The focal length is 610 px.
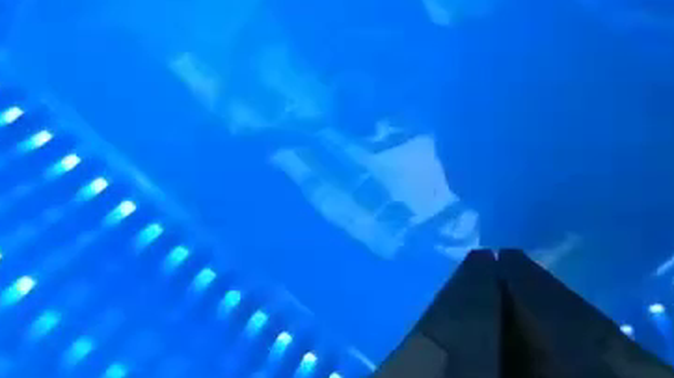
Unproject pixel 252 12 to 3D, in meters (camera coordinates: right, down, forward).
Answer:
(-0.016, -0.035, 0.121)

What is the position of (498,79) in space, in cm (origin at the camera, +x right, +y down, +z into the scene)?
(3.1, -2.1, 11.2)

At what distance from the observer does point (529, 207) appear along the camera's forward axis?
0.394 feet

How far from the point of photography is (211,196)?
0.466 ft

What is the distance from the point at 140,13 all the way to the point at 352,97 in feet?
0.15

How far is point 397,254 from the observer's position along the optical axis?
134 mm

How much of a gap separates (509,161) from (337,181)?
3.6 cm

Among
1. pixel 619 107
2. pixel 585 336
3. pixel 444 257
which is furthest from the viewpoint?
pixel 444 257

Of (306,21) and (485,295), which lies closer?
(485,295)

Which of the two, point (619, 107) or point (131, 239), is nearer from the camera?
point (619, 107)

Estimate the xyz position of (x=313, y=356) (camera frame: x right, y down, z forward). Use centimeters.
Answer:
(-0.5, 4.0, 14.8)

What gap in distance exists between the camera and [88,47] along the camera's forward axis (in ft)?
0.45

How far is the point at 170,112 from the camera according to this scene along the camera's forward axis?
0.14m

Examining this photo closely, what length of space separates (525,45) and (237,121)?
0.203 feet

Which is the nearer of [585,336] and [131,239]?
[585,336]

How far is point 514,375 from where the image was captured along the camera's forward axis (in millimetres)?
80

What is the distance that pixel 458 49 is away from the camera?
0.11 meters

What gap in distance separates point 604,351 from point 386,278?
0.249 ft

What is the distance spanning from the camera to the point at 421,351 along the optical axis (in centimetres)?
6.6

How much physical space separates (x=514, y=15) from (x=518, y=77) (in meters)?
0.01

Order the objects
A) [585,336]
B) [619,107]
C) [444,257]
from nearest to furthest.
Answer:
[585,336] → [619,107] → [444,257]

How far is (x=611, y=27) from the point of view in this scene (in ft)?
0.33
